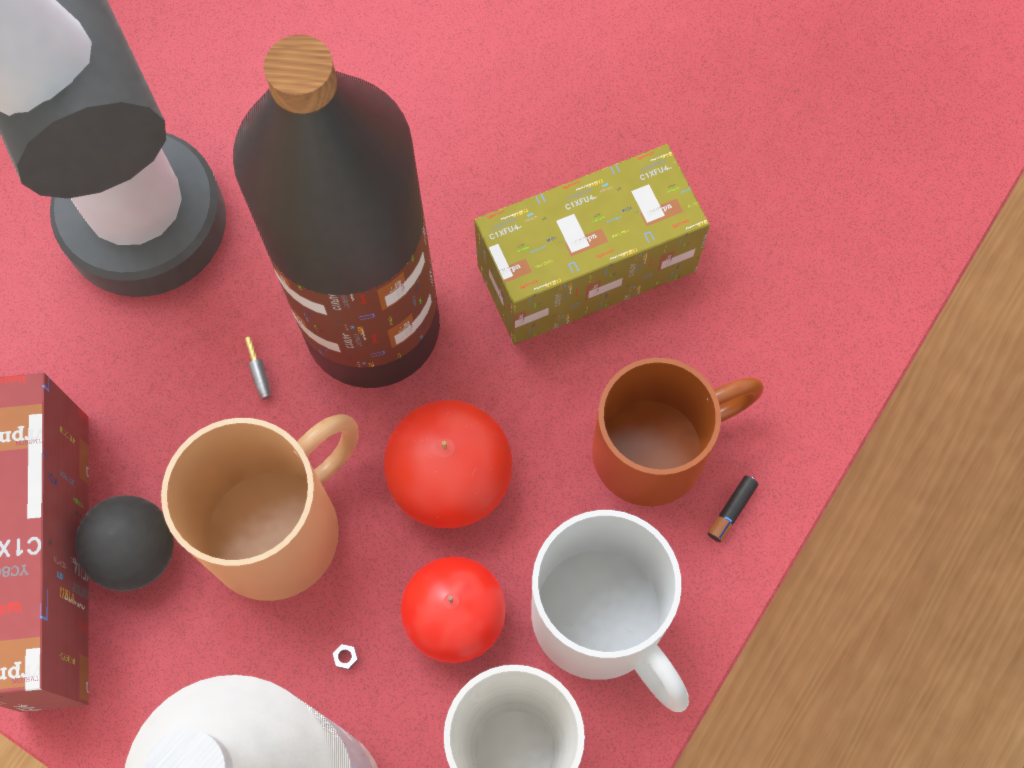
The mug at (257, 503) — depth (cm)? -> 85.4 cm
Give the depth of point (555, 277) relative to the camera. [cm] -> 82.7 cm
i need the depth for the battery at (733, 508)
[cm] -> 84.4 cm
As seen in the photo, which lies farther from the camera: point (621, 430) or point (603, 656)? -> point (621, 430)
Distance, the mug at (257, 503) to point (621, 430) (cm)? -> 23.0 cm
